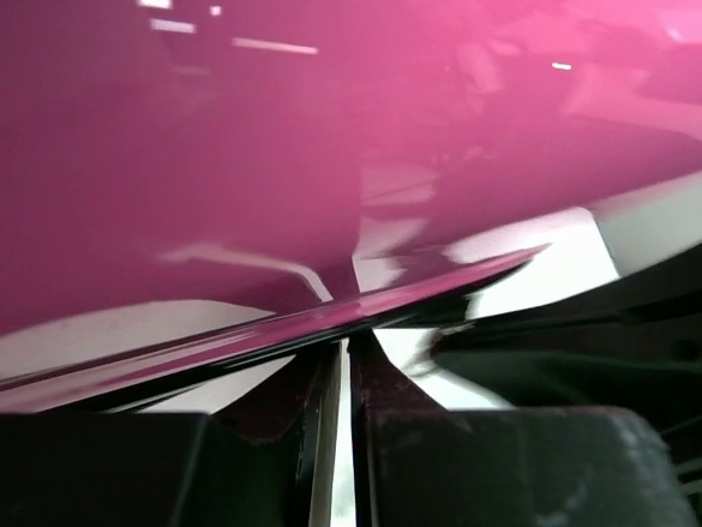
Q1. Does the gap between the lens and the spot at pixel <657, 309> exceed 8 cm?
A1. Yep

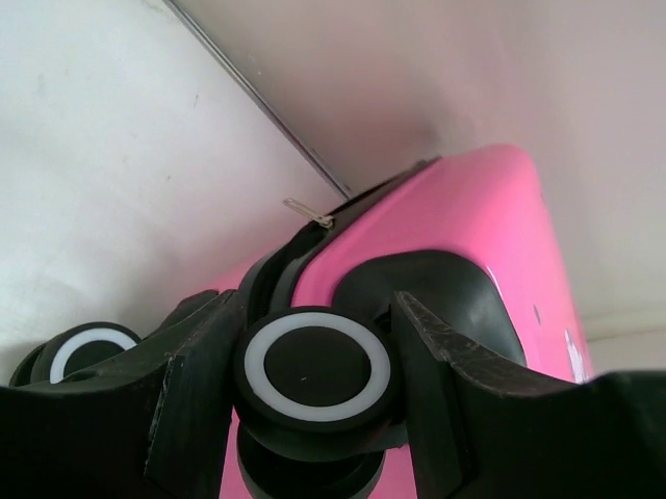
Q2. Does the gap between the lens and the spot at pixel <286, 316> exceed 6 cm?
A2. Yep

